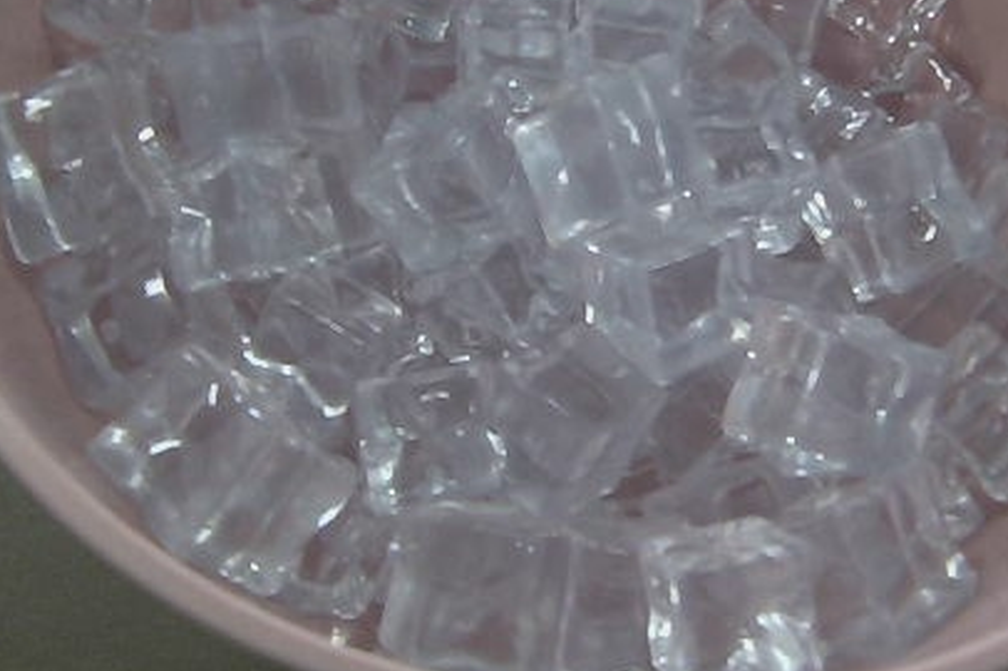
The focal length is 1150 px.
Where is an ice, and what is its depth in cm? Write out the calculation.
Pixel: (728, 582)
Endpoints: (652, 617), (812, 602)
Apparent span = √((812 - 652)² + (617 - 602)²) = 161 px
True span ≈ 2.0 cm
Distance from the camera = focal length × true span / apparent span = 1150 × 2.0 / 161 = 14.3 cm
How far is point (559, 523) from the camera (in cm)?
16.1
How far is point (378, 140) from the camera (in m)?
0.20
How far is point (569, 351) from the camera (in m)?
0.18
